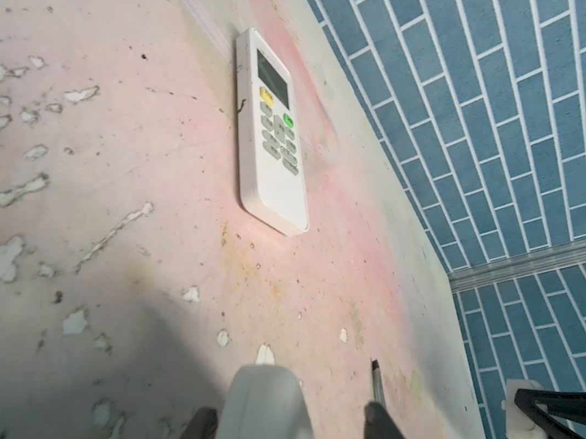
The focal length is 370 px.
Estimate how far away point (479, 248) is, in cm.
82.7
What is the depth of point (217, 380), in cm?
14.8
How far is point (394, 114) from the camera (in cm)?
62.8
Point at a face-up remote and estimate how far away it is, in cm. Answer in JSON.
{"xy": [267, 122], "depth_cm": 22.2}
